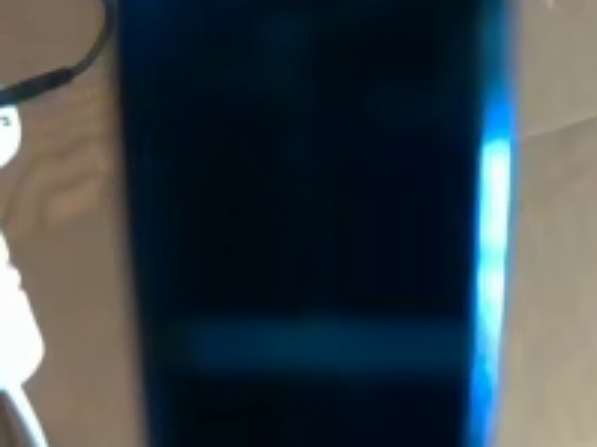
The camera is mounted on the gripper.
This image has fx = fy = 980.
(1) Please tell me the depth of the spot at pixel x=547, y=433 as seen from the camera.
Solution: 0.888 m.
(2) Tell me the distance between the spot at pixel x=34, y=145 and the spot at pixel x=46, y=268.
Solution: 0.089 m.
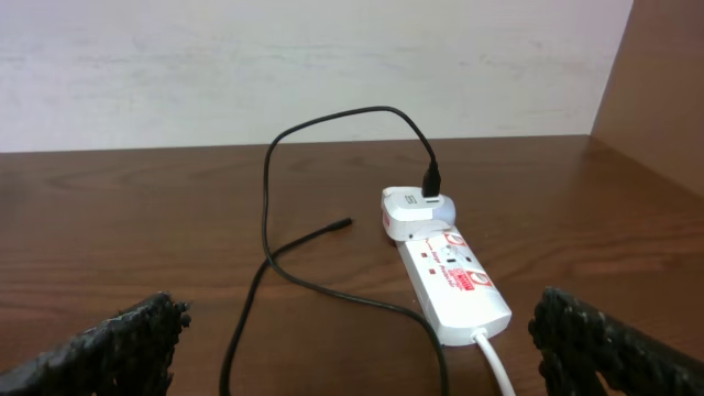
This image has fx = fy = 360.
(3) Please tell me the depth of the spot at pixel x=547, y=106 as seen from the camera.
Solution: 0.612 m.
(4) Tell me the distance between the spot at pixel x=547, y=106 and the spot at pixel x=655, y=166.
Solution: 0.181 m.
